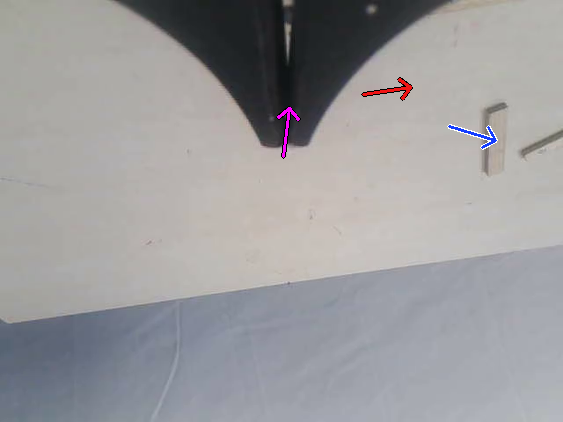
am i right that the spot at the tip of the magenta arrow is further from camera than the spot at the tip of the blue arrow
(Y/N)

N

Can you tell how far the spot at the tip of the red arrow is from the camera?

0.383 m

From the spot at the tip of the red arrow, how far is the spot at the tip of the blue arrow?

0.140 m

